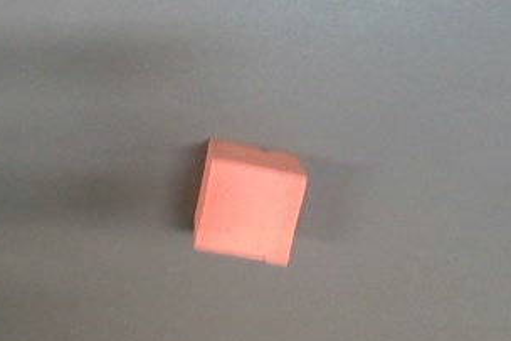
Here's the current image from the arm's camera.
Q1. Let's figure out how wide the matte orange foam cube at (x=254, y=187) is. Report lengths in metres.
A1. around 0.063 m

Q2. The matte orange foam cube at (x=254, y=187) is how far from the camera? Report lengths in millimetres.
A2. around 403 mm

